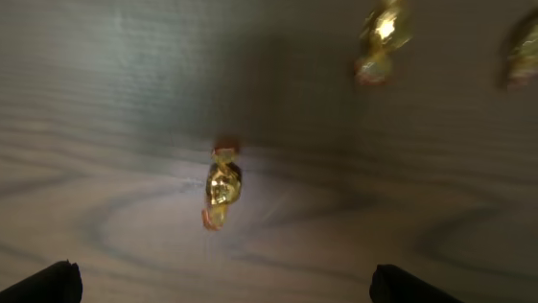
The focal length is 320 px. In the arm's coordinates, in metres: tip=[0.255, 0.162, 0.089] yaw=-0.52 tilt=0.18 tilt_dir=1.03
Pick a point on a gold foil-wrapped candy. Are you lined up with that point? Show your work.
Gold foil-wrapped candy: pixel (222, 185)
Where the gripper would land: (231, 171)
Error right in the image ≈ -0.004 m
Error up in the image ≈ -0.008 m
Image right, in the arm's axes = (cos(yaw), sin(yaw)) = (cos(-0.52), sin(-0.52)) = (0.868, -0.497)
Image up, in the arm's axes = (-sin(yaw), cos(yaw)) = (0.497, 0.868)
Move = error right × image right + error up × image up = -0.004 × (0.868, -0.497) + (-0.008) × (0.497, 0.868) = (-0.007, -0.005) m
Target = tip + move = (0.255, 0.162) + (-0.007, -0.005) = (0.248, 0.157) m
Length of the move = √((-0.007)² + (-0.005)²) = 0.009 m
Lined up (within 0.02 m)? 0.009 < 0.02, so yes
